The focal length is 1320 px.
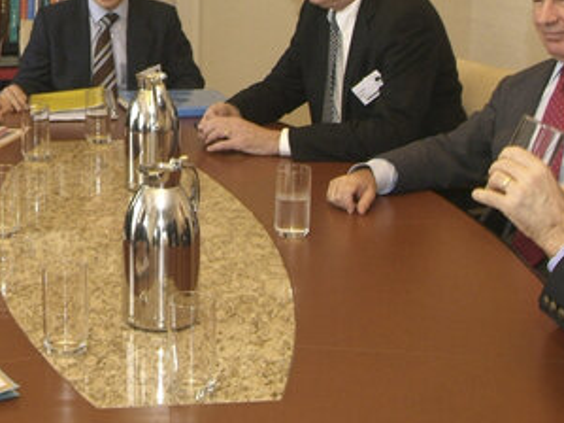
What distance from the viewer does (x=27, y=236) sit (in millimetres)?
2686

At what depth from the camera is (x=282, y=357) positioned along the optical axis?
6.71 ft

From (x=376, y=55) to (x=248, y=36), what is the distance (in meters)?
2.73

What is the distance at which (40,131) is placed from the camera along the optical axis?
3.47m

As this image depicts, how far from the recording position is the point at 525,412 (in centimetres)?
189

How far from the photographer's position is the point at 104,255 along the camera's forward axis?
2.55 metres

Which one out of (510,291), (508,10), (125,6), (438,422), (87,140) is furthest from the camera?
(508,10)

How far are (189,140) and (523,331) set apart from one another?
1677 mm

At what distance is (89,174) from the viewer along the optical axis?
3262mm

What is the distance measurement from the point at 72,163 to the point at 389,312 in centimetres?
135

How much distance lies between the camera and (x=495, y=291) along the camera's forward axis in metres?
2.44

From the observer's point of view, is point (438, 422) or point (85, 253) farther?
point (85, 253)

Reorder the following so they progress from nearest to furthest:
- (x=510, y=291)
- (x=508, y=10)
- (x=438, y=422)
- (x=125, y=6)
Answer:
(x=438, y=422) → (x=510, y=291) → (x=125, y=6) → (x=508, y=10)

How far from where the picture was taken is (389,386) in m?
1.96

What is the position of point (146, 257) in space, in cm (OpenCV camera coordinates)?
(-22, 8, 214)

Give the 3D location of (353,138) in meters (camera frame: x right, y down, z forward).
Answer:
(0.19, -0.19, 3.57)

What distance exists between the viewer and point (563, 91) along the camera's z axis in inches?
126

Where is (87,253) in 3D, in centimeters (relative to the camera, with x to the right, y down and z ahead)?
(-38, 8, 257)

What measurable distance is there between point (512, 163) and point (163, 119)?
130cm

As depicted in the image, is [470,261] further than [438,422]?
Yes

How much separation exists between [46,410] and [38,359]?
20 centimetres

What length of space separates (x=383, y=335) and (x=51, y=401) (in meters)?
0.59

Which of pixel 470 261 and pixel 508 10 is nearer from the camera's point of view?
pixel 470 261
